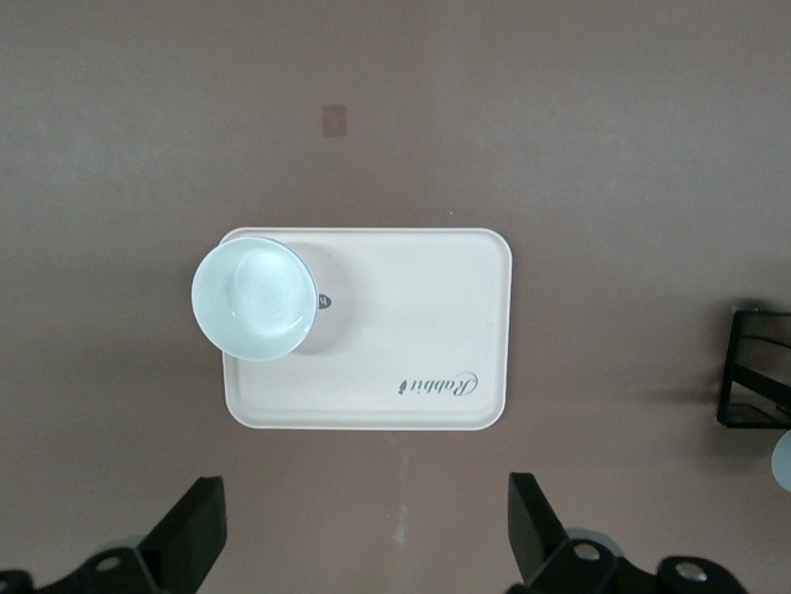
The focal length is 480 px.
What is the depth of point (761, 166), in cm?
48.2
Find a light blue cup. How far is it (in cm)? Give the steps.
Pixel: (253, 290)
Edge pixels: (255, 238), (255, 359)
Size in pixels = 359 - 238 = 121 px
Actual size ≈ 11.8 cm
Distance from the camera = focal length × actual size / size in pixels = 480 × 11.8 / 121 = 46.8 cm
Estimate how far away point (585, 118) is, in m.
0.474
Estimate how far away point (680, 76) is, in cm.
46.6
